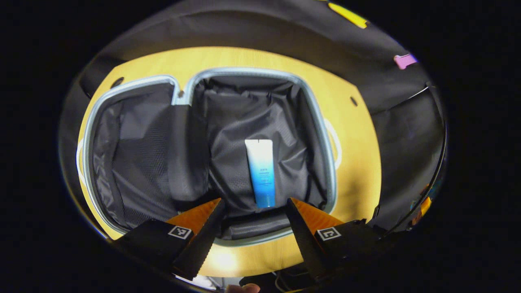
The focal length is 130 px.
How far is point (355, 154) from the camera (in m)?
0.338
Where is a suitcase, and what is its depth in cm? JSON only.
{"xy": [317, 118], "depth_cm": 19.5}
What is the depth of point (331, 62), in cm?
34.0
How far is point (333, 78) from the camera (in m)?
0.395
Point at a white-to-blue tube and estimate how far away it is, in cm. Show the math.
Location: (261, 172)
Opposite edges: (250, 174), (274, 172)
Size in the image = sqrt((274 - 250)^2 + (174 - 172)^2) = 24 px
Actual size ≈ 3.9 cm
Depth = focal length * actual size / size in the image = 130 * 3.9 / 24 = 21.1 cm
